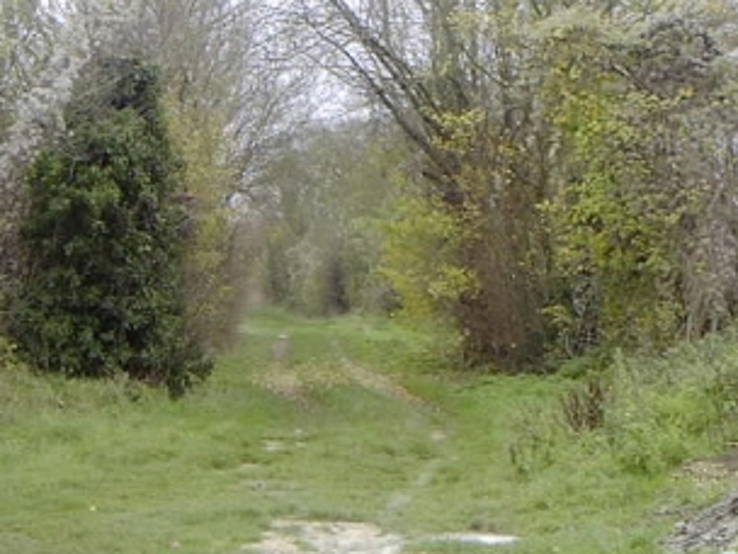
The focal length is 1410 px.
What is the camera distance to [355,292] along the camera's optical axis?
2137 inches

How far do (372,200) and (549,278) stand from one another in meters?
13.8

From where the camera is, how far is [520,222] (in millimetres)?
25288

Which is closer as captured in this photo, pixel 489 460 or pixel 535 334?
pixel 489 460

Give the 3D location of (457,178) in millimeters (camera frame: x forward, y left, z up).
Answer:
(25935, -1632, 1816)

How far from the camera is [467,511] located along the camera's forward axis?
39.8 feet

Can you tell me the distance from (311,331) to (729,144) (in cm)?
2918

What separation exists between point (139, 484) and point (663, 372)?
610cm

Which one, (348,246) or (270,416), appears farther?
(348,246)

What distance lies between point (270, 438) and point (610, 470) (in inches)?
239

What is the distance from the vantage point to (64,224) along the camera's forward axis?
64.4ft

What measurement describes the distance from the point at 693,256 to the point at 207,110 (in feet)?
37.2

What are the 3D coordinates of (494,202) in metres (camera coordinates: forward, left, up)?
(25.09, -2.23, 1.32)

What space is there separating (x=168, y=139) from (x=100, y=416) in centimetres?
531

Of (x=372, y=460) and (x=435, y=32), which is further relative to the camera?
(x=435, y=32)

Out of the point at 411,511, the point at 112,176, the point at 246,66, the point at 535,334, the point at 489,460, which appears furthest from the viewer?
the point at 246,66

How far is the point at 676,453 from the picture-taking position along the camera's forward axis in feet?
40.6

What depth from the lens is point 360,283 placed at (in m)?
51.9

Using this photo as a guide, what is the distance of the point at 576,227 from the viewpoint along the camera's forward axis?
2213 cm

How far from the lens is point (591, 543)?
1012 centimetres

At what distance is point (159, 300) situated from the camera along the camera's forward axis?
20.4 meters

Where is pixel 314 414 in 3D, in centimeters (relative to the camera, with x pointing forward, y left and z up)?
(2056, 79, -198)

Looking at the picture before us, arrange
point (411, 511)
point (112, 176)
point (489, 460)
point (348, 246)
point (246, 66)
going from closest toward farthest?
point (411, 511) < point (489, 460) < point (112, 176) < point (246, 66) < point (348, 246)
